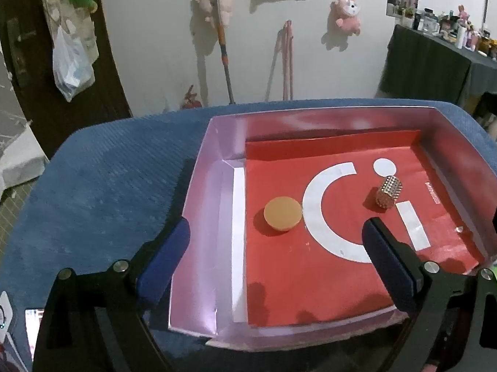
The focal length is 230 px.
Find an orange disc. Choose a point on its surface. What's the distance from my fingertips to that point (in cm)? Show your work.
Where the fingertips would meet: pixel (274, 215), depth ≈ 13.1 cm
Orange disc: pixel (282, 214), depth ≈ 21.7 cm
Forward = object depth - fingertip depth = 21.7 - 13.1 = 8.6 cm
Right of the fingertips ≈ 0.8 cm
Down from the fingertips ≈ 2.2 cm
Total distance = √(forward² + right² + down²) = √(8.6² + 0.8² + 2.2²) = 8.9 cm
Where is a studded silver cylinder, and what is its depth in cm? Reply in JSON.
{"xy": [388, 191], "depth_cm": 22.2}
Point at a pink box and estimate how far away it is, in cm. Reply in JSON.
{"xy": [214, 157], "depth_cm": 26.2}
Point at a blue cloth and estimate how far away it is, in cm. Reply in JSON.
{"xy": [112, 164], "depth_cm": 29.9}
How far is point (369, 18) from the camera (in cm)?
118.0
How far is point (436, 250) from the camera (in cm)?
18.1
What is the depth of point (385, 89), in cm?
152.2
